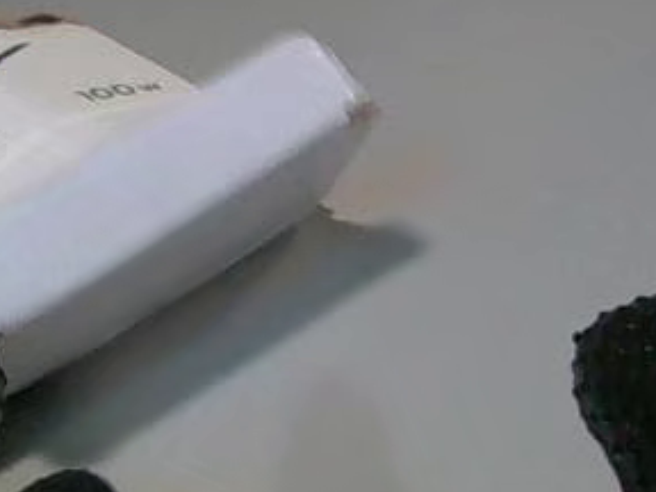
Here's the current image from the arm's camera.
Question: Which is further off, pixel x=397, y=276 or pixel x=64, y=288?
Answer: pixel x=397, y=276

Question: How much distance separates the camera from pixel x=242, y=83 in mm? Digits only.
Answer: 180

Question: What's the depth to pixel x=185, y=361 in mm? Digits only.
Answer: 198

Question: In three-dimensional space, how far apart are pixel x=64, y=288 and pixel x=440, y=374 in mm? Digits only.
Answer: 75

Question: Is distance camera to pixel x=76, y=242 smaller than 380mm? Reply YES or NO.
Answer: YES

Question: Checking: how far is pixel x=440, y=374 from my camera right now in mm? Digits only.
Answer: 182

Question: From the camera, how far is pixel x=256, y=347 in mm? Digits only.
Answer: 198

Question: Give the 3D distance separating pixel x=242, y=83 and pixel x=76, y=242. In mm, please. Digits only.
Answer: 46

